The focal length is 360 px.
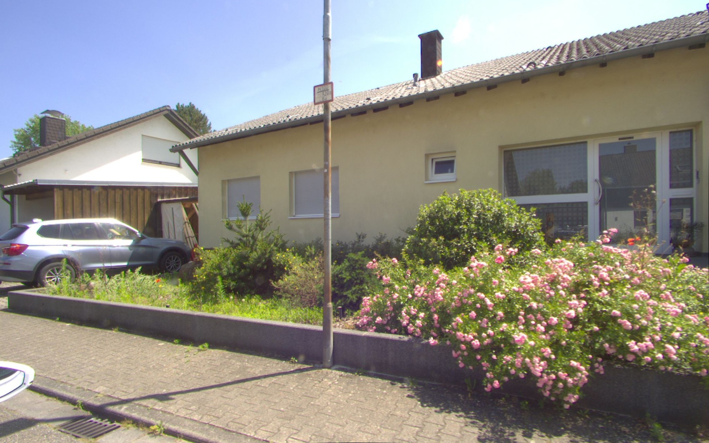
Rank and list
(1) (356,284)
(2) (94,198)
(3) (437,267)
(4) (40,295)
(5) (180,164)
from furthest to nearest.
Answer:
(5) (180,164)
(2) (94,198)
(4) (40,295)
(1) (356,284)
(3) (437,267)

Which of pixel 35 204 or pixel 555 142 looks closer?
pixel 555 142

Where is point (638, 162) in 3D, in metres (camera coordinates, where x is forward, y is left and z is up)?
(6.34, -4.96, 1.10)

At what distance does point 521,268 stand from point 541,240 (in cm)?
64

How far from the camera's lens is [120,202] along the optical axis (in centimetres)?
1279

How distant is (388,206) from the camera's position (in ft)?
27.5

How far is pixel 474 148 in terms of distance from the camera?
729 centimetres

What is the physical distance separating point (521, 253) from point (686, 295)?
53.7 inches

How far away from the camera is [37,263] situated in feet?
27.3

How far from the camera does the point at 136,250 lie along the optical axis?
10.1 metres

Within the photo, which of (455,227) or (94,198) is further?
(94,198)

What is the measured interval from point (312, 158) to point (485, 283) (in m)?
6.82

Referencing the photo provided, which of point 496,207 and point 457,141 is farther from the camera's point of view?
point 457,141

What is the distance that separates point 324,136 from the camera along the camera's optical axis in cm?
386

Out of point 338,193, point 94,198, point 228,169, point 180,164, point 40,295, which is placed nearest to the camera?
point 40,295

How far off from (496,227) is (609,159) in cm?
348

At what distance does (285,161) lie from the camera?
999 cm

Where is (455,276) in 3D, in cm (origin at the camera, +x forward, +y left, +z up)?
(393, -109, -50)

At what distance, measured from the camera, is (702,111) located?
5.55 m

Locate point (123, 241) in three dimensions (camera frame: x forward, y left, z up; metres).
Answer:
(9.75, 6.21, -0.34)

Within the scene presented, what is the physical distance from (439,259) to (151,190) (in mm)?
12750

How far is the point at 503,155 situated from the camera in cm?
733

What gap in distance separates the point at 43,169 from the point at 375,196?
43.4 ft
